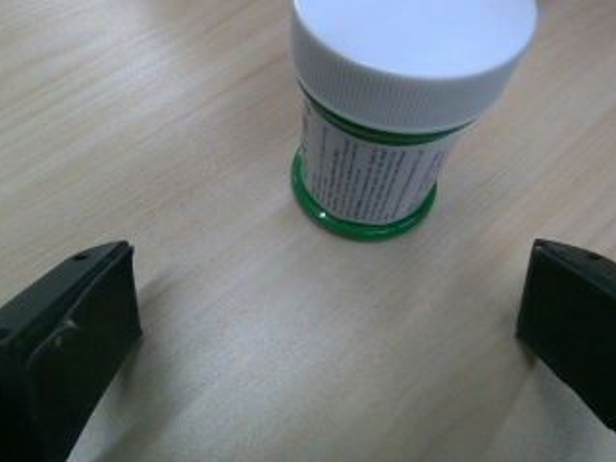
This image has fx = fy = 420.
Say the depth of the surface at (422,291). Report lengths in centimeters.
10.6 cm
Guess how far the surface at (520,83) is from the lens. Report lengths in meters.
0.140 m
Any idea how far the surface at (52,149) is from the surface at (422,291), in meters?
0.111 m
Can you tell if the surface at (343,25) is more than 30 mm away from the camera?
yes
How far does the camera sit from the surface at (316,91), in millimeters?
72 mm
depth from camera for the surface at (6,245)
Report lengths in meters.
0.104 m
